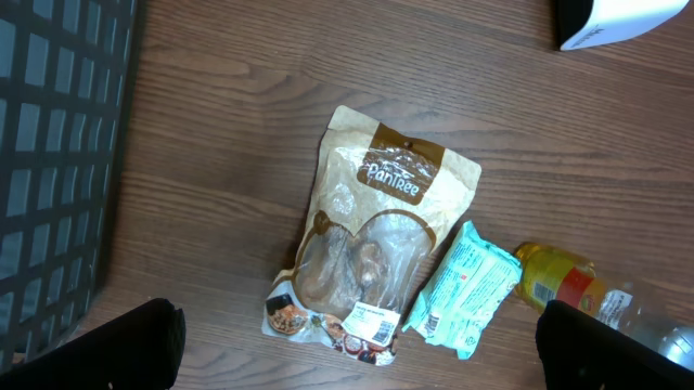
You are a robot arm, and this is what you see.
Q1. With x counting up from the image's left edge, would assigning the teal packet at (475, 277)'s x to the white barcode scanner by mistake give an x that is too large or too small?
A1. too small

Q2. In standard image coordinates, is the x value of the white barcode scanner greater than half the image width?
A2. yes

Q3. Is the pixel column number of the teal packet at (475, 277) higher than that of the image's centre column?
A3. yes

